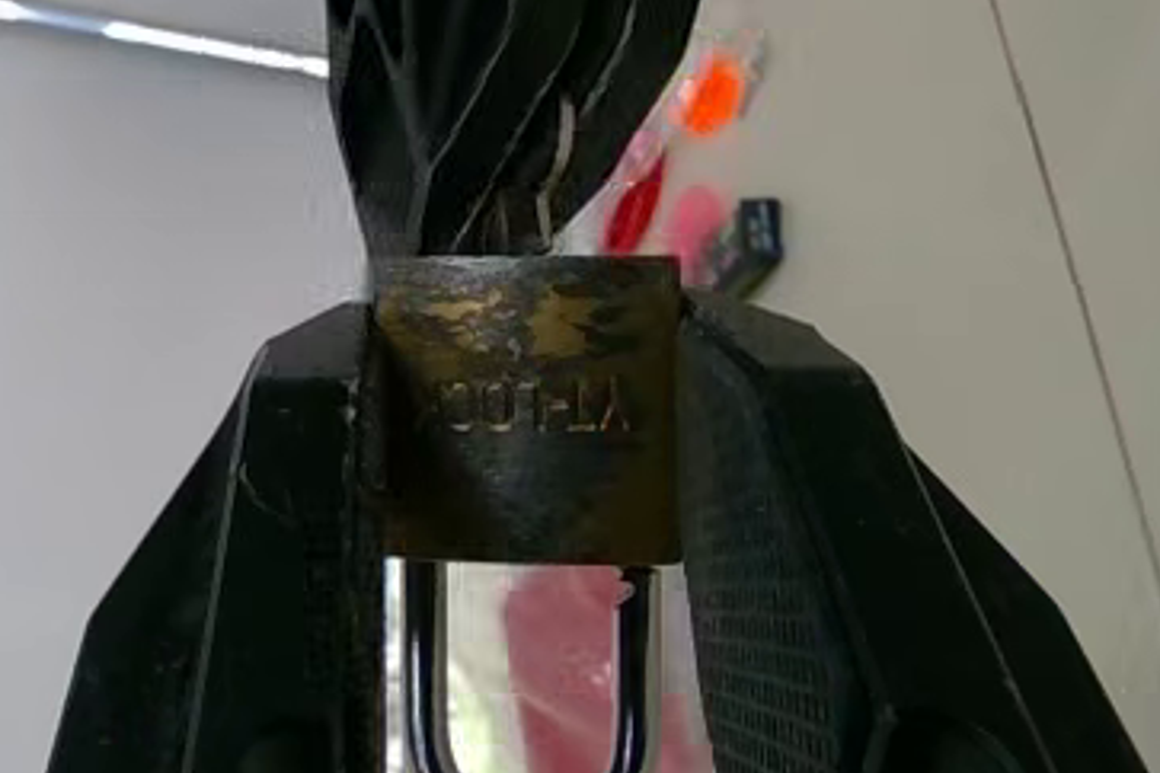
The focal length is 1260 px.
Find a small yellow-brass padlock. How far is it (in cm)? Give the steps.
Location: (525, 413)
Edge pixels: (522, 562), (526, 255)
Size in pixels = √((526 − 522)² + (562 − 255)²) = 307 px
True size ≈ 2.4 cm
Depth = focal length × true size ÷ size in pixels = 1260 × 2.4 ÷ 307 = 9.9 cm
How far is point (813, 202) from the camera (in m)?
0.440
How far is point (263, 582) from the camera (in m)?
0.065
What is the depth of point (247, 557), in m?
0.066
